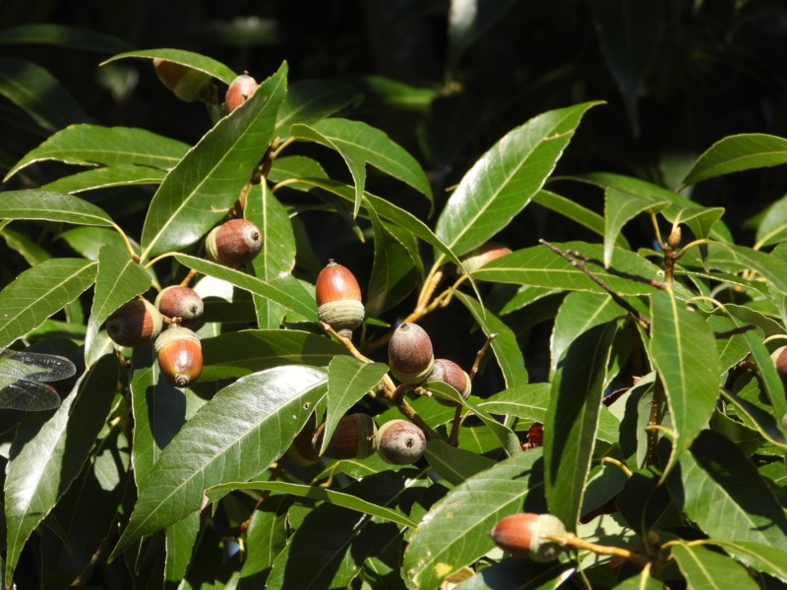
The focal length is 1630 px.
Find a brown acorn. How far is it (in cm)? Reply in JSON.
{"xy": [338, 299], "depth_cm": 48.7}
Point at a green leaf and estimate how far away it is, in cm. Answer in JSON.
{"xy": [225, 444], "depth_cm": 46.2}
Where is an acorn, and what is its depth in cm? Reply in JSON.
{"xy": [529, 536], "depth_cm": 41.4}
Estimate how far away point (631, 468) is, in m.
0.459
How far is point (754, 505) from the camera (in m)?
0.429
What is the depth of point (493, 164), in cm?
55.9
